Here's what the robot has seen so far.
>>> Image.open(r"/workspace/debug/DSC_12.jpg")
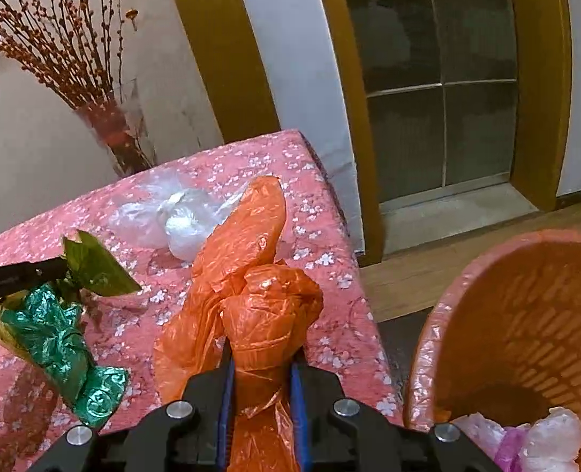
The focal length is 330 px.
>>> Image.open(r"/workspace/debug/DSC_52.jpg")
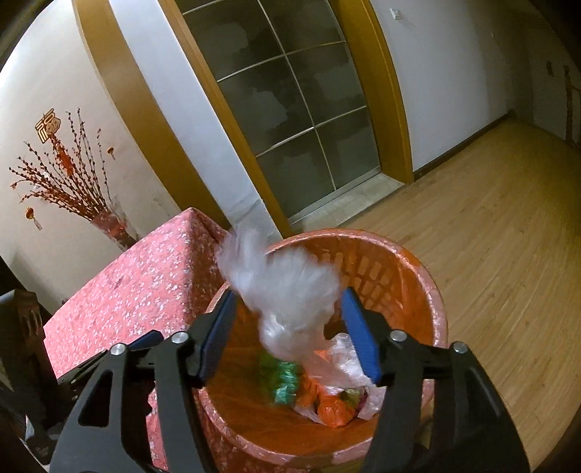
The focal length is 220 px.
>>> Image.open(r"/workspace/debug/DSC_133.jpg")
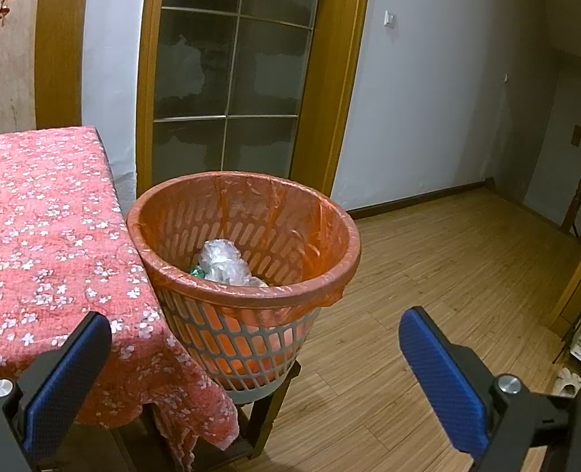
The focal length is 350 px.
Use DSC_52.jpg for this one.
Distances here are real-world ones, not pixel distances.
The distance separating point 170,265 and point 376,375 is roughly 15.6 inches.
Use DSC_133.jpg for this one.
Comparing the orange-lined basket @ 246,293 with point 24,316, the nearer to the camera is point 24,316.
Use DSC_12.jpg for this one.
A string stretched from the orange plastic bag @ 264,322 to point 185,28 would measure 33.2 inches.
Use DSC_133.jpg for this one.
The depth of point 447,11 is 69.5 inches.
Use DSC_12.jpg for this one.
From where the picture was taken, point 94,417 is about 5.9 inches away.
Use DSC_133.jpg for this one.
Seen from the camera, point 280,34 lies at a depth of 60.4 inches.
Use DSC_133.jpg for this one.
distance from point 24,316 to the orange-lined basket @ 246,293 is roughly 7.4 inches
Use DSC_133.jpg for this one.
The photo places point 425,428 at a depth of 38.7 inches.
